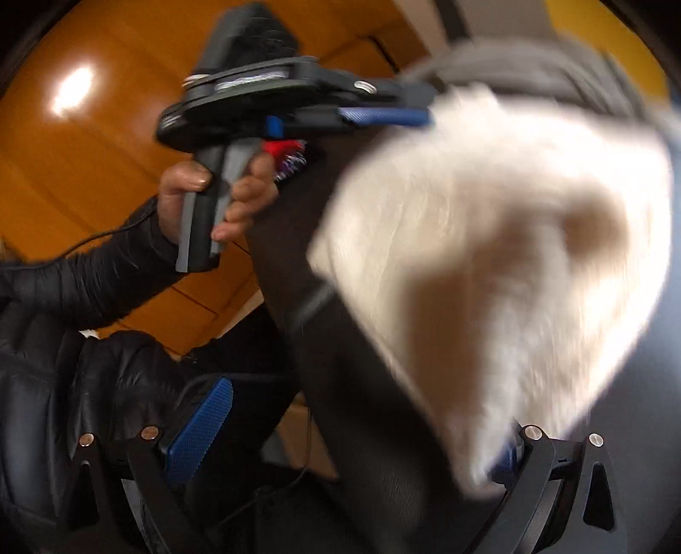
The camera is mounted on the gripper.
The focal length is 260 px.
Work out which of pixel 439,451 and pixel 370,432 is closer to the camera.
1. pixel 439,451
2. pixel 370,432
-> 1
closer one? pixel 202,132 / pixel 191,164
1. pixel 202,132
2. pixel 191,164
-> 1
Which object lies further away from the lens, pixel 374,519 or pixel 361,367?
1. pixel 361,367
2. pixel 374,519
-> 1
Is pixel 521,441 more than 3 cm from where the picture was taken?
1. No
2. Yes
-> 2
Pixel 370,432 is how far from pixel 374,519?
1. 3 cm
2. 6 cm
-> 2
